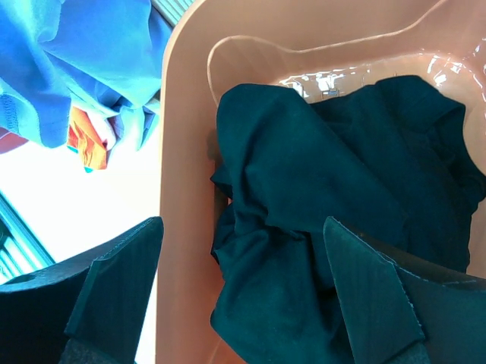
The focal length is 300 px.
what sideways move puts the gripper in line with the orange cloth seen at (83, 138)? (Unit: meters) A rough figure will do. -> 0.24 meters to the left
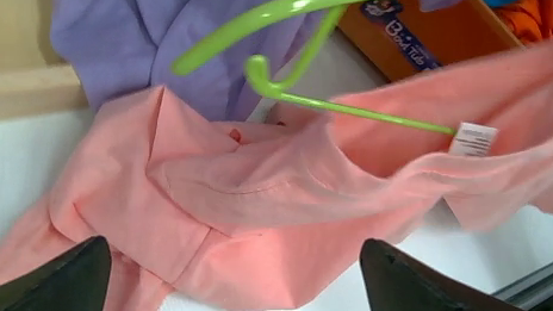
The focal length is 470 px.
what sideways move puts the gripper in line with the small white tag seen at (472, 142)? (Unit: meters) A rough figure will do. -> 0.15 meters to the right
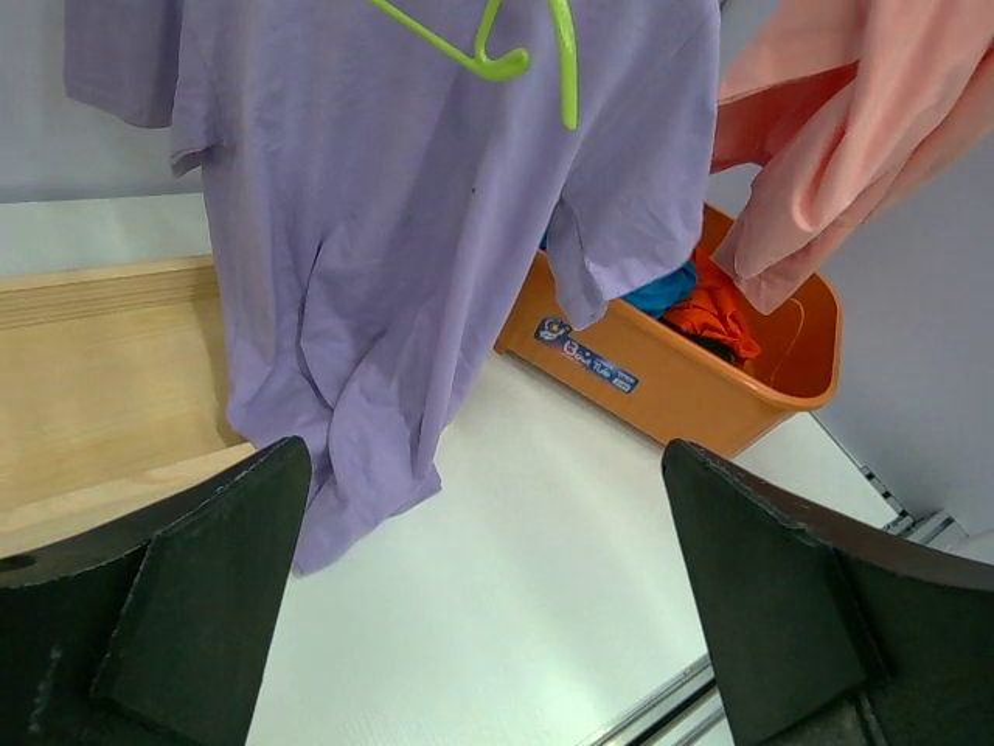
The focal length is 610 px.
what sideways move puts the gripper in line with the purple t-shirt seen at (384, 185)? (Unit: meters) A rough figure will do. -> 0.09 meters to the left
